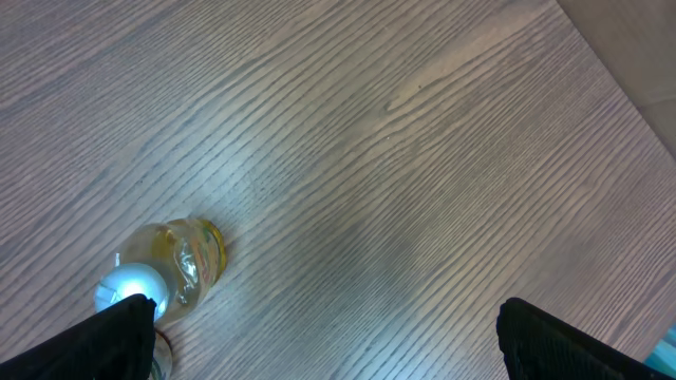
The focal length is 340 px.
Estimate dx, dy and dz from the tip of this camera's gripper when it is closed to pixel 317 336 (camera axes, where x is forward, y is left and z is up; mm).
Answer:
(235, 17, -108)

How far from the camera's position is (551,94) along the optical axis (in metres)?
0.39

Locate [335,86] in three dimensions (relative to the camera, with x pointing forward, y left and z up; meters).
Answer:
(0.347, 0.000, 0.104)

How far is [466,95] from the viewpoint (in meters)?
0.37

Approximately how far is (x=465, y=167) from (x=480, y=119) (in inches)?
2.22

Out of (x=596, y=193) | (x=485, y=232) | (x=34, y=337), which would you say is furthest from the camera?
(x=596, y=193)

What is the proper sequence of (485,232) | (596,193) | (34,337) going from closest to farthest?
(34,337)
(485,232)
(596,193)

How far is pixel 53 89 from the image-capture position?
0.30 metres

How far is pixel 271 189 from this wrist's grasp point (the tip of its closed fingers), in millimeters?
245

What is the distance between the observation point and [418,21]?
0.37 meters

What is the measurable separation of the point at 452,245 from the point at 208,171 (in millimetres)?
257

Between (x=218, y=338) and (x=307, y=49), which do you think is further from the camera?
(x=307, y=49)

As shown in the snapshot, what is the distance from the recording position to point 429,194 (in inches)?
14.14

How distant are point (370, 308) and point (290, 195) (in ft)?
0.45

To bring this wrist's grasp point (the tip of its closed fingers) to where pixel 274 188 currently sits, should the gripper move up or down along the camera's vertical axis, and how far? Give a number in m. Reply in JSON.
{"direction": "up", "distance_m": 0.035}

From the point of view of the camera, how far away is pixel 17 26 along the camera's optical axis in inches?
11.69

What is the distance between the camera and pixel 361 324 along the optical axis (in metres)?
0.34

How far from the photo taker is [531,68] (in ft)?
1.28

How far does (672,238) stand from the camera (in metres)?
0.41

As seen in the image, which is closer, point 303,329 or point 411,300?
point 303,329

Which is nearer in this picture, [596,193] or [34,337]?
[34,337]

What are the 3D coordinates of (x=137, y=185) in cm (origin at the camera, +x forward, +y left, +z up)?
(30.8, 17.8, 0.3)

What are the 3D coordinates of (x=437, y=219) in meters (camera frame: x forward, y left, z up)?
(0.359, -0.108, -0.032)

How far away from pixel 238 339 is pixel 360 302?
121mm

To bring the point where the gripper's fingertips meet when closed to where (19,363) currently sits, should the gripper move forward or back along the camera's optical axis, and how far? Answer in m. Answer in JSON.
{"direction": "back", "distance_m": 0.035}

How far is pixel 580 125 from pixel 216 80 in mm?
410

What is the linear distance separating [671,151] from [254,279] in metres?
0.52
